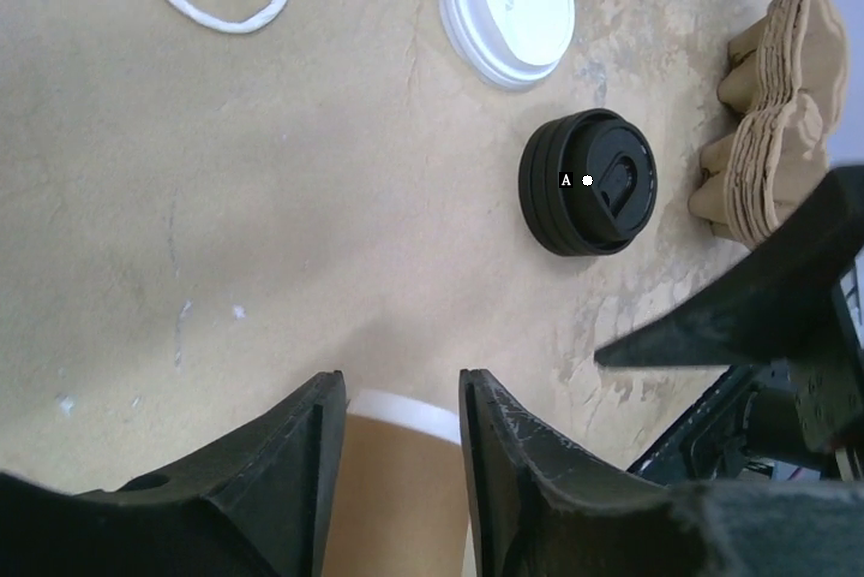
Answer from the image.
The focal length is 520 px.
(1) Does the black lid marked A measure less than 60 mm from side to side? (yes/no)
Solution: No
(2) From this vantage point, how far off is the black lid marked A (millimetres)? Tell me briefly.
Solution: I'd estimate 288 mm.
